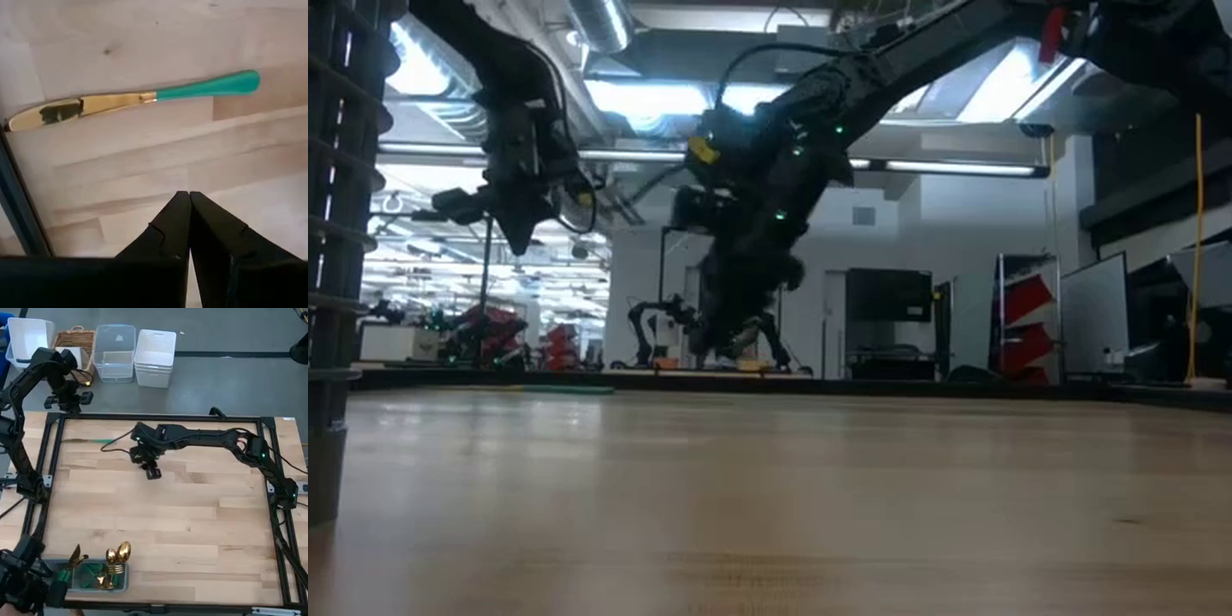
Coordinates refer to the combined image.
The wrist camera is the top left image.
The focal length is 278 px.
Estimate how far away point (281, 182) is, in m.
0.350
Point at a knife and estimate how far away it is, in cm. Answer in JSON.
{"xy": [127, 97], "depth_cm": 24.2}
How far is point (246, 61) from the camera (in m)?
0.253
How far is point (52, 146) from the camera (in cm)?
25.2
